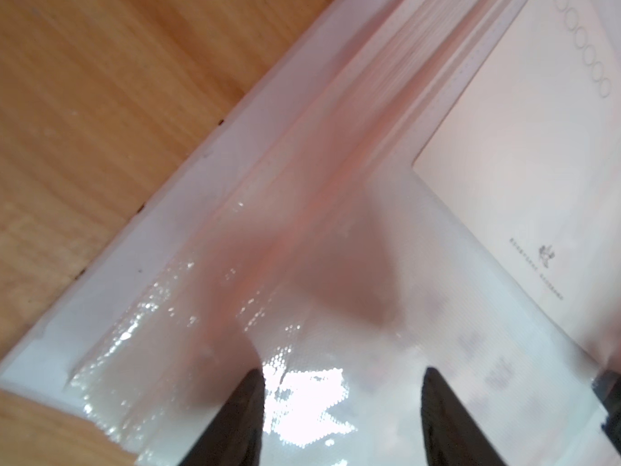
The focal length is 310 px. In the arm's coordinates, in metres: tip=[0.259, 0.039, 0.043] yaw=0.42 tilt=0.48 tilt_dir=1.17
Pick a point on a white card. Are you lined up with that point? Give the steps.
White card: at (544, 161)
Where the gripper would land: (317, 347)
Gap right in the picture ≈ 0.091 m
Gap up in the picture ≈ 0.066 m
Picture right, in the arm's axes = (cos(yaw), sin(yaw)) = (cos(0.42), sin(0.42)) = (0.913, 0.408)
Picture up, in the arm's axes = (-sin(yaw), cos(yaw)) = (-0.408, 0.913)
Move = gap right × picture right + gap up × picture up = 0.091 × (0.913, 0.408) + 0.066 × (-0.408, 0.913) = (0.056, 0.097) m
Goal = tip + move = (0.259, 0.039) + (0.056, 0.097) = (0.315, 0.136) m
Distance to move = √(0.056² + 0.097²) = 0.112 m
Lined up (within 0.02 m)? 0.112 ≥ 0.02, so no
